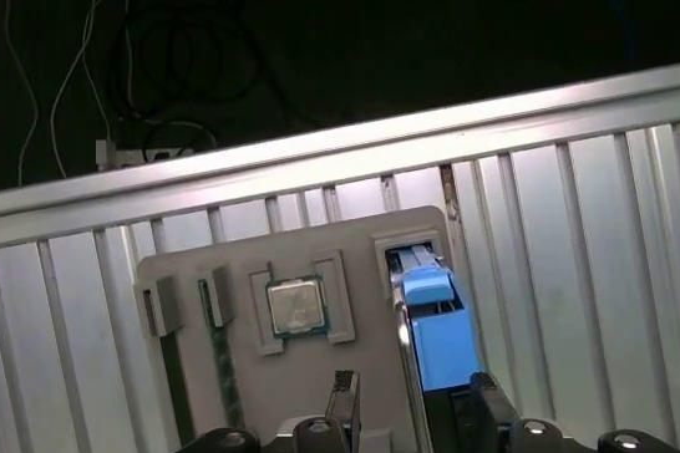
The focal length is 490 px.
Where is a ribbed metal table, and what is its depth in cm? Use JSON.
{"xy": [610, 199], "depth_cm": 33.2}
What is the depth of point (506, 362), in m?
0.33
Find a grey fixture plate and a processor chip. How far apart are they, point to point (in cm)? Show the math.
Grey fixture plate: at (361, 243), depth: about 32.4 cm
Processor chip: at (294, 306), depth: about 31.2 cm
Difference across the image: about 5.8 cm
Depth difference = 32.4 - 31.2 = 1.2 cm
Distance = sqrt(difference across the image^2 + depth difference^2) = sqrt(5.8^2 + 1.2^2) = 5.9 cm
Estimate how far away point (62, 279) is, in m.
0.33
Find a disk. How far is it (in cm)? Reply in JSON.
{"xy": [439, 330], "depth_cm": 17.3}
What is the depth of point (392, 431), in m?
0.33
